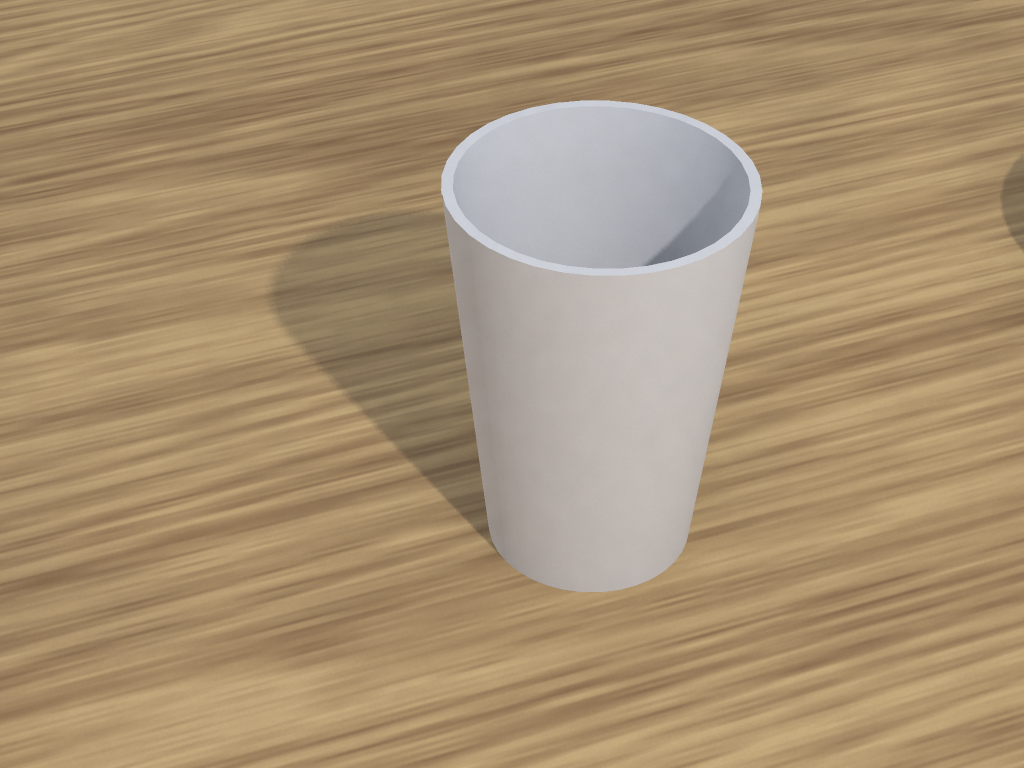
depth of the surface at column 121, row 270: 74 centimetres
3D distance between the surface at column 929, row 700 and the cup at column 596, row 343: 13 centimetres
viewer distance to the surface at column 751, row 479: 65 centimetres
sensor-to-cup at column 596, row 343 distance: 55 centimetres
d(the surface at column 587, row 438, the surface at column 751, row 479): 10 centimetres
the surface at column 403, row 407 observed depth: 68 centimetres
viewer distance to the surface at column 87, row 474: 65 centimetres
